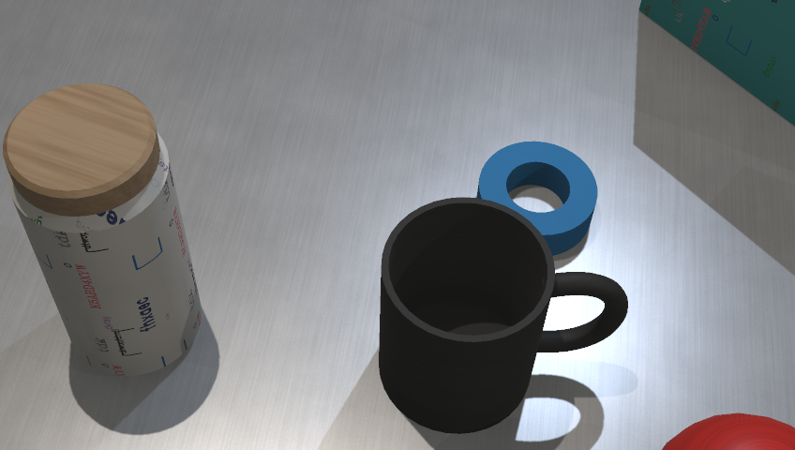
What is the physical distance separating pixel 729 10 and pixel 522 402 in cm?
25.0

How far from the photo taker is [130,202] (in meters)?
0.425

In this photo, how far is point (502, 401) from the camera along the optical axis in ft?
1.608

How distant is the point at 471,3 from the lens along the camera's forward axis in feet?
2.190

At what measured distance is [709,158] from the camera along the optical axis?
1.975ft

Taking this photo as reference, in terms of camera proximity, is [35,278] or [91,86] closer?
[91,86]

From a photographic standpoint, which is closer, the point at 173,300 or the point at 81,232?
the point at 81,232

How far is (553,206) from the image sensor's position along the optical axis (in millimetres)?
581

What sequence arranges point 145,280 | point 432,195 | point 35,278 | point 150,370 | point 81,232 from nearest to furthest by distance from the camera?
point 81,232, point 145,280, point 150,370, point 35,278, point 432,195

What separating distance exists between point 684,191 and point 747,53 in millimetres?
90

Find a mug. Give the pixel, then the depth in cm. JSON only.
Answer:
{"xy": [474, 293], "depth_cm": 53.4}

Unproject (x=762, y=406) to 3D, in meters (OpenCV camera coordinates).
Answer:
(0.167, 0.083, 0.516)

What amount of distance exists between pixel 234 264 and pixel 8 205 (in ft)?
0.399

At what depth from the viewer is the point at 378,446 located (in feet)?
1.640

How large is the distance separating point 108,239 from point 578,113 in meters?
0.291

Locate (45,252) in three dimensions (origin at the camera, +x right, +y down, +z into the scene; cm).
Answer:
(-13.7, 1.1, 44.0)

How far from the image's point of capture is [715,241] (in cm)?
57.0

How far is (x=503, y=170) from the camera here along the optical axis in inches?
22.42
